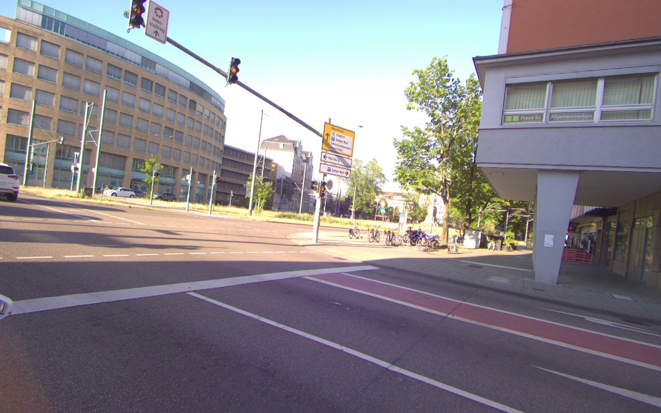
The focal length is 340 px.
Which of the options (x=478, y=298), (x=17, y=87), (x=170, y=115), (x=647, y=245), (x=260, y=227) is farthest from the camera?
(x=170, y=115)

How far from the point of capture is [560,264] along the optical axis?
1227 cm

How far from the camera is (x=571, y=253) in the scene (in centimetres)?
2939

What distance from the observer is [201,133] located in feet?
249

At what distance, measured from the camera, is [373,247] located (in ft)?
66.7

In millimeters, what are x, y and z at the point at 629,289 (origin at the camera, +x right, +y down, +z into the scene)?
(11609, 2767, 13272)

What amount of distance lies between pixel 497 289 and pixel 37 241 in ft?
40.1

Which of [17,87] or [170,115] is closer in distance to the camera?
[17,87]

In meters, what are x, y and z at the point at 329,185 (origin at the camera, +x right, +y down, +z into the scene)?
(-0.13, -1.55, 17.95)

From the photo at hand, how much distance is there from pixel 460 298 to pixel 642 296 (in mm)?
8012

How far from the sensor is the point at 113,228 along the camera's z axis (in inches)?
474

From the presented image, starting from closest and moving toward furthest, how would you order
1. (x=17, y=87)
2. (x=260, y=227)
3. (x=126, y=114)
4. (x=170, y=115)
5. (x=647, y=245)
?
(x=647, y=245)
(x=260, y=227)
(x=17, y=87)
(x=126, y=114)
(x=170, y=115)

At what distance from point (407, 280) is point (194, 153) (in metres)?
73.2

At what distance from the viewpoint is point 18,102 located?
48532 mm

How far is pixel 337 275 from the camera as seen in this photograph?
910 centimetres

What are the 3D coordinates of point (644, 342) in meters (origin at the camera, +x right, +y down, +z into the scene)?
(5.89, 2.31, 6.41)

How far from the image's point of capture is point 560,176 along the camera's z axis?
12.4m

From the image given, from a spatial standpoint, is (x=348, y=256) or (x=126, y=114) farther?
(x=126, y=114)

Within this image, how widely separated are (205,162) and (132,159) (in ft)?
64.0

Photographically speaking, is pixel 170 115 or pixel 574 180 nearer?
pixel 574 180

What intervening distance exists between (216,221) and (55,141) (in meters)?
46.8

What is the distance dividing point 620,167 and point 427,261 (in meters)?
7.53

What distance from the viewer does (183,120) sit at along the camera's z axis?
69.9m
